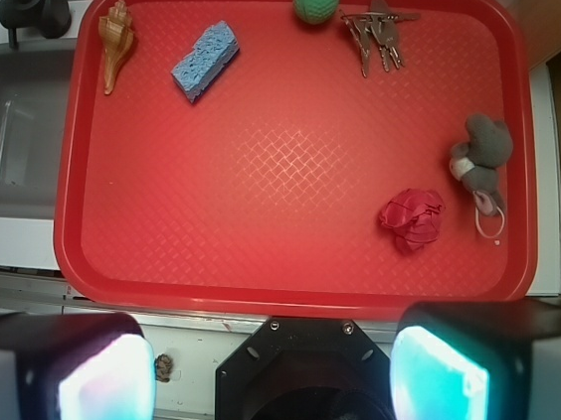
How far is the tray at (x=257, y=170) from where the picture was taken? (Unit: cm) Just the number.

28.9

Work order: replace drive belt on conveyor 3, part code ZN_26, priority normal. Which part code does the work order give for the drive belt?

The part code for the drive belt is ZN_26.

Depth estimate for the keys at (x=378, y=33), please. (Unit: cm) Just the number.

29.8

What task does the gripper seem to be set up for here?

Picking up or sorting small objects

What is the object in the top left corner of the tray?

A tan spiral seashell

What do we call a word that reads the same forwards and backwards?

A word that reads the same in both directions is called a palindrome.

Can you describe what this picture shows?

A gripper is held over a red tray containing a shell, a blue sponge, a green ball, a bunch of keys, a grey plush toy and a crumpled red ball.

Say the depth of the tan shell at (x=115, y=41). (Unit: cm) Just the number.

28.2

